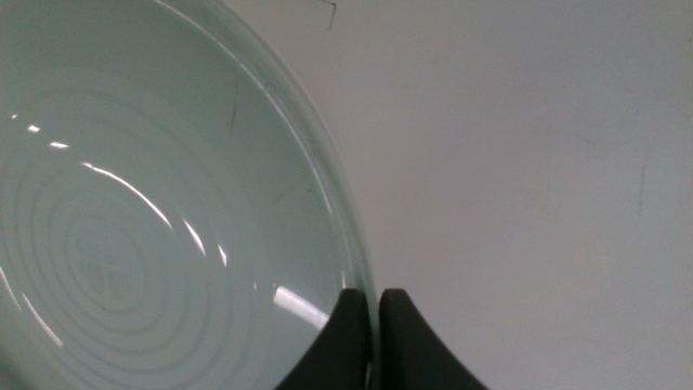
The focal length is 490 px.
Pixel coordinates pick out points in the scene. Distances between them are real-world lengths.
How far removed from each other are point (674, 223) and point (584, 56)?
59 millimetres

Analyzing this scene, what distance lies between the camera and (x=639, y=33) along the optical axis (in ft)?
0.466

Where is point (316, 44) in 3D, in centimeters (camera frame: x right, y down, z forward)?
(-1.0, -4.8, 15.8)

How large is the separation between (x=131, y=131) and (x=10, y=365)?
0.362 ft

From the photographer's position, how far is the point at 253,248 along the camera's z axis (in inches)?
6.75

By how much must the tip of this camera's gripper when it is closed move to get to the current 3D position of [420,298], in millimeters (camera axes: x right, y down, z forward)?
(20, 5, 55)

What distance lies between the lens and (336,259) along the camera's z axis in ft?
0.573

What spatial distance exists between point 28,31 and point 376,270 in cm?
14.3

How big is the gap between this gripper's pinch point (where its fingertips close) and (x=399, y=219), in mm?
55

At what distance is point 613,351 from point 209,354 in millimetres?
140

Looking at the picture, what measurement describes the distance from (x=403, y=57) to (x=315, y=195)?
2.11 inches

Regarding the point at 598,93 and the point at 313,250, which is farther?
the point at 313,250

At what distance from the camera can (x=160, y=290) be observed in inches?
7.05

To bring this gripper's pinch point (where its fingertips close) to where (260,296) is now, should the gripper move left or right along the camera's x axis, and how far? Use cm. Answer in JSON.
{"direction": "left", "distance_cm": 3.7}

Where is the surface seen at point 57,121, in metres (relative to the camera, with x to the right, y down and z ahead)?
(-0.101, -0.025, 0.172)

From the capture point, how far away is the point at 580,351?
164mm

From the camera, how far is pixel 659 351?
0.522 ft

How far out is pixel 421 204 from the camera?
16.5 centimetres

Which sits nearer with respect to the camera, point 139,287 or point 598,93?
point 598,93

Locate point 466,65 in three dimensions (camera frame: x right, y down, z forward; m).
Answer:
(0.037, -0.040, 0.152)

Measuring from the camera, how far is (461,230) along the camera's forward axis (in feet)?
0.541

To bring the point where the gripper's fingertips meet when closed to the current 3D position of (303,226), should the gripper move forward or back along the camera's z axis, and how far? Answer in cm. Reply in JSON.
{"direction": "forward", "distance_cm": 5.0}

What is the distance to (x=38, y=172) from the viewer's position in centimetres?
17.5

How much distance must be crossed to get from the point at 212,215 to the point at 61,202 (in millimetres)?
56

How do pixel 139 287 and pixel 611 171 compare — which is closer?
pixel 611 171
